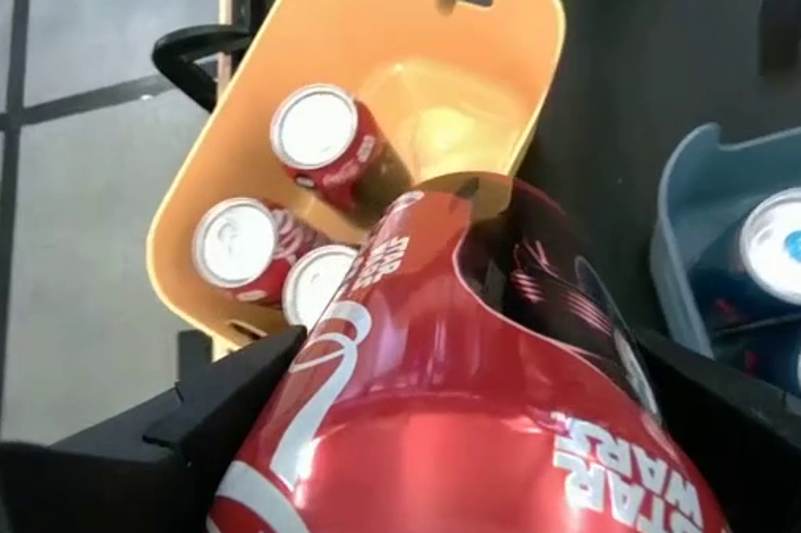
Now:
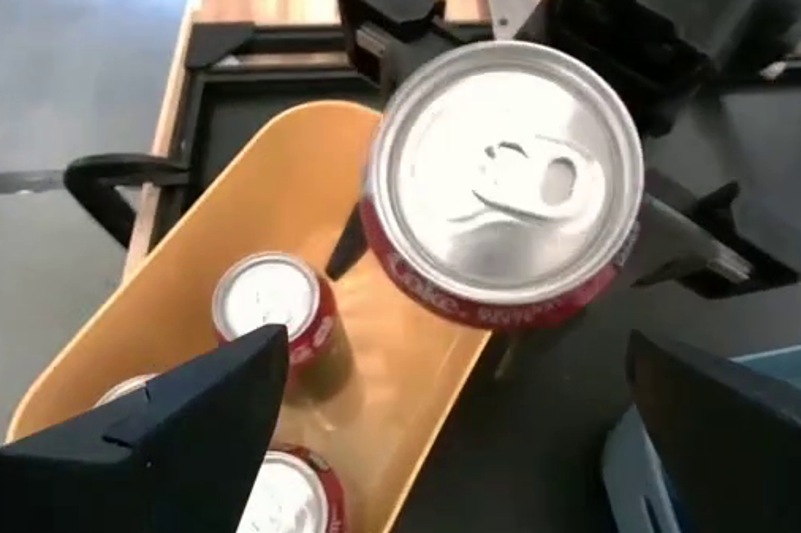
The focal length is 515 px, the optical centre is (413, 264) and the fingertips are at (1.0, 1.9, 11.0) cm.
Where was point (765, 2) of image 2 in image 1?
out of view
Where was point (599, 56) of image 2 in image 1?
out of view
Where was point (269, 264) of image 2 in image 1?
[314, 96]
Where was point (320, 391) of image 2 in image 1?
[381, 211]
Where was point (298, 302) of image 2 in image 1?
[340, 125]
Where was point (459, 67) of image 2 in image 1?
out of view
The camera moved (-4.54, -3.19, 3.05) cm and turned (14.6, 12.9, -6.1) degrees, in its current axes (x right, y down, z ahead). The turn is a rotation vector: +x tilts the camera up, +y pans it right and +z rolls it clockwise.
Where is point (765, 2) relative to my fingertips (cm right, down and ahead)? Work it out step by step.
Same point in image 1: out of view, so can't triangulate
Depth by eye ≈ 12.5 cm
Right of the camera ≈ 8.7 cm
Down from the camera ≈ -6.5 cm
From the fingertips = (right, down, depth) − fingertips = (8.7, -6.5, 12.5) − (1.0, 1.9, 11.0) = (7.7, -8.4, 1.5) cm
Between the fingers? no
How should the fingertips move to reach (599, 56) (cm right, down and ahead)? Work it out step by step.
Same point in image 1: out of view, so can't triangulate
Depth by eye ≈ 16.0 cm
Right of the camera = (x − centre x) × depth / focal length = (599 − 413) × 16.0 / 515 = 5.8 cm
Down from the camera = (y − centre y) × depth / focal length = (56 − 264) × 16.0 / 515 = -6.5 cm
From the fingertips = (right, down, depth) − fingertips = (5.8, -6.5, 16.0) − (1.0, 1.9, 11.0) = (4.8, -8.4, 5.0) cm
Between the fingers? no
